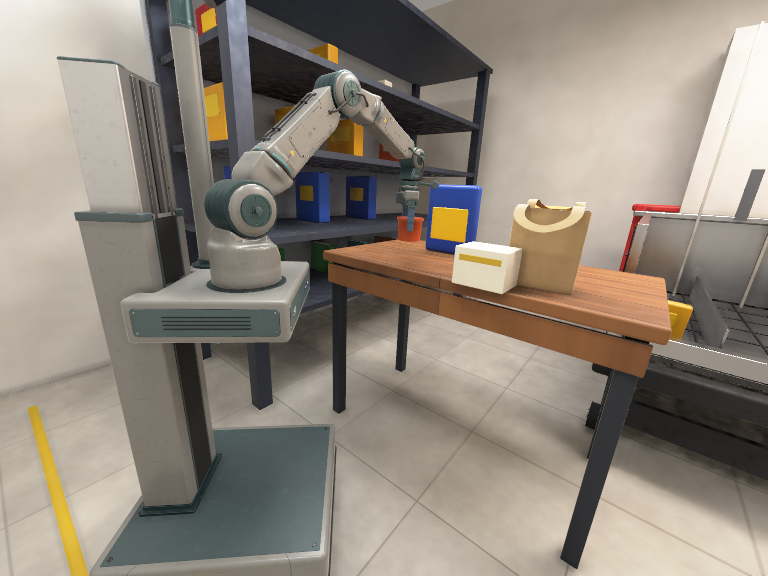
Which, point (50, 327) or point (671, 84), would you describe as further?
point (671, 84)

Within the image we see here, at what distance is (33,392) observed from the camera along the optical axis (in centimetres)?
158.1

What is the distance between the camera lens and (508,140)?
2880 millimetres

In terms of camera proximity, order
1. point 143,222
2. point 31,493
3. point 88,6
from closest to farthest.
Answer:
point 143,222 → point 31,493 → point 88,6

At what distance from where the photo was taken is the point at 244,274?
25.54 inches

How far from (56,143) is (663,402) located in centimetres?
331.3

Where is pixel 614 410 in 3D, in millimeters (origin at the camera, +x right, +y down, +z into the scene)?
(566, 301, 788)

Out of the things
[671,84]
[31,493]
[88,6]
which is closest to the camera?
[31,493]

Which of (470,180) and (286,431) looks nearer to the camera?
(286,431)

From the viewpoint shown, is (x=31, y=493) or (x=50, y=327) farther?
(x=50, y=327)

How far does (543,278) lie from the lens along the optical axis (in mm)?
889

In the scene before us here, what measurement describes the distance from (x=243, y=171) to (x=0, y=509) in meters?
1.387

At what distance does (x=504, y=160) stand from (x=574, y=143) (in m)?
0.558

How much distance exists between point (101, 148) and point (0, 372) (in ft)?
5.797

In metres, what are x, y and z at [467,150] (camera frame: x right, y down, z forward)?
(0.814, -1.340, 3.130)

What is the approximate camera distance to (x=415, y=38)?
6.682ft

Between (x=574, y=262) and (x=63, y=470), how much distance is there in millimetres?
1853

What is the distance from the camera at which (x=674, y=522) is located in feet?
3.561

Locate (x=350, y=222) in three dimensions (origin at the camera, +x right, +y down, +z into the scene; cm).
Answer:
(-22.1, -43.2, 211.9)

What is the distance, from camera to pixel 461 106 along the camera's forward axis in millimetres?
3081

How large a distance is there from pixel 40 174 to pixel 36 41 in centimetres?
55.9

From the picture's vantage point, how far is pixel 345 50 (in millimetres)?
2264

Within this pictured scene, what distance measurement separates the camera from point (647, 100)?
88.95 inches
